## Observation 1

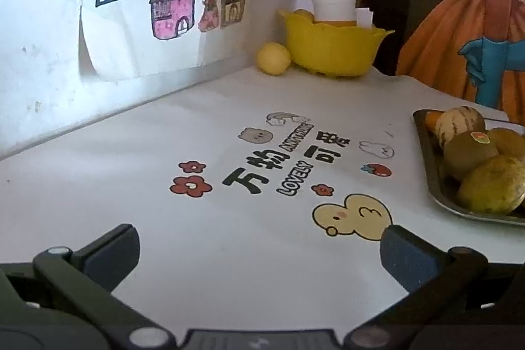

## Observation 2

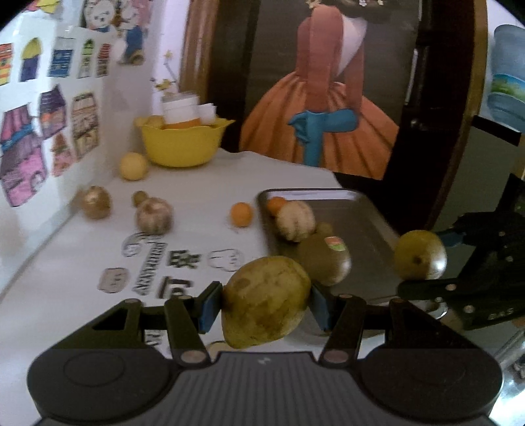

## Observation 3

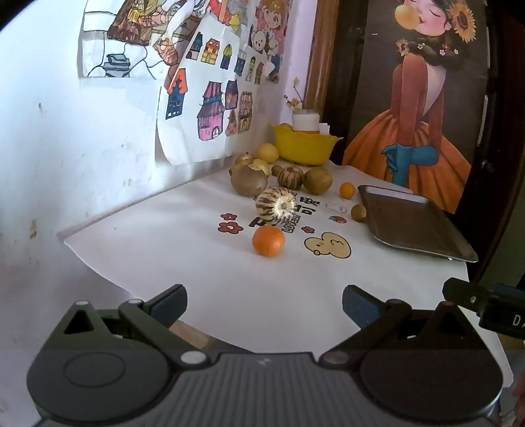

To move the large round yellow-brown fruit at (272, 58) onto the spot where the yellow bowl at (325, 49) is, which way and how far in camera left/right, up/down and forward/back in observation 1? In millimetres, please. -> right 93; up 21; forward 14
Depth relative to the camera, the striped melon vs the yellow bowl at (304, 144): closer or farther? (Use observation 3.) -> closer
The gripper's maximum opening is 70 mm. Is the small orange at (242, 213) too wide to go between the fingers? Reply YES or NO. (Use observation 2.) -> NO
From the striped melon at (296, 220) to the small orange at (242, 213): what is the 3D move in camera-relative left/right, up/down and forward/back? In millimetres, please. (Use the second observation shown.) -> left 71; up 9; forward 24
